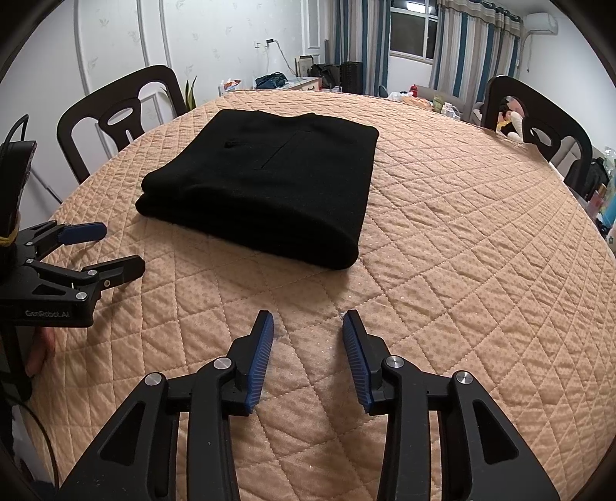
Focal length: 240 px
closer: pixel (169, 266) or pixel (308, 82) ... pixel (169, 266)
farthest of pixel (406, 121) and pixel (466, 161) ... pixel (406, 121)
pixel (489, 310) range from camera (m) ... 0.120
more distant: pixel (307, 56) or pixel (305, 174) ... pixel (307, 56)
